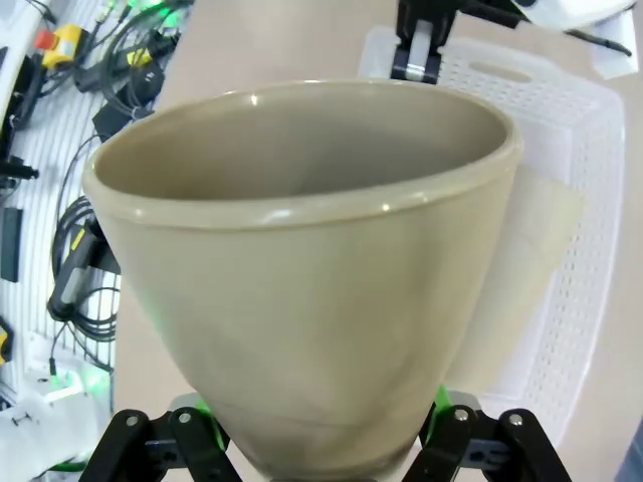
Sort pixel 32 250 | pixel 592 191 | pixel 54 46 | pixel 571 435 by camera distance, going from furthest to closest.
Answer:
pixel 32 250 → pixel 54 46 → pixel 571 435 → pixel 592 191

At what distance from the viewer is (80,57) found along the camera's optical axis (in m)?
0.480

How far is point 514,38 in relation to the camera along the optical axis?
0.926 ft

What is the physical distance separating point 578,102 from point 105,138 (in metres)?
0.631

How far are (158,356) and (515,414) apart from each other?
34.4cm

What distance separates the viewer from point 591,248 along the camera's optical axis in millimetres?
232

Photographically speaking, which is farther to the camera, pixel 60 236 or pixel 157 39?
pixel 60 236

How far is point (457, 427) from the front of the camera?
0.286ft

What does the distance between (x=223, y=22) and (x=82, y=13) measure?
0.513 meters

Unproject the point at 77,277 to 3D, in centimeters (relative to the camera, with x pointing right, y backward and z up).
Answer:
(-38.1, -47.5, -3.7)

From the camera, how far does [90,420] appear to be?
485mm

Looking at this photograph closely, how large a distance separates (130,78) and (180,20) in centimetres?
12.5

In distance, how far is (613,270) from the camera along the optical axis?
0.268 m

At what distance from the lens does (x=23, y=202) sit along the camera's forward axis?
55.2 cm

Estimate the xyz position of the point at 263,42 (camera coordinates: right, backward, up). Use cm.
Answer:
(-6.0, -32.0, 21.3)

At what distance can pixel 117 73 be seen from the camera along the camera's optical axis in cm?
47.8

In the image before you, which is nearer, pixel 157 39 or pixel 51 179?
pixel 157 39

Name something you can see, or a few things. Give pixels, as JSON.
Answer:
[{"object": "matte tan-brown tapered tumbler", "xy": [300, 272]}]
